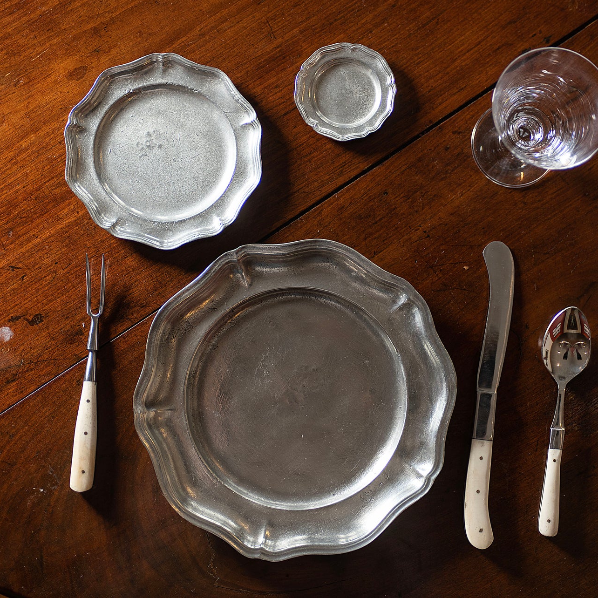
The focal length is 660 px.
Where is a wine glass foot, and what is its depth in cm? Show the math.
Pixel: (500, 157)
Opposite edges: (474, 125), (526, 185)
Size in pixels = sqrt((526 - 474)^2 + (185 - 125)^2) = 79 px
True size: about 6.7 cm
Depth = focal length * true size / size in pixels = 660 * 6.7 / 79 = 56.0 cm
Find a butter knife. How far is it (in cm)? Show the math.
Pixel: (487, 391)
Opposite edges: (476, 545), (501, 243)
Size in pixels = sqrt((501 - 476)^2 + (545 - 243)^2) = 303 px
True size: about 24.5 cm
Depth = focal length * true size / size in pixels = 660 * 24.5 / 303 = 53.4 cm
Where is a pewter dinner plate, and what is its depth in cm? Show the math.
Pixel: (293, 399)
Opposite edges: (212, 531), (374, 265)
Size in pixels = sqrt((374 - 212)^2 + (531 - 265)^2) = 311 px
True size: about 25.1 cm
Depth = focal length * true size / size in pixels = 660 * 25.1 / 311 = 53.3 cm
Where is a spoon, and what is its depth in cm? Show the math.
Pixel: (562, 369)
Opposite edges: (546, 534), (570, 307)
Size in pixels = sqrt((570 - 546)^2 + (534 - 307)^2) = 228 px
True size: about 18.6 cm
Depth = focal length * true size / size in pixels = 660 * 18.6 / 228 = 53.8 cm
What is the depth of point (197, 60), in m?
0.56
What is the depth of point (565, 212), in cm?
55.6
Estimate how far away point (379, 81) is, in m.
0.56
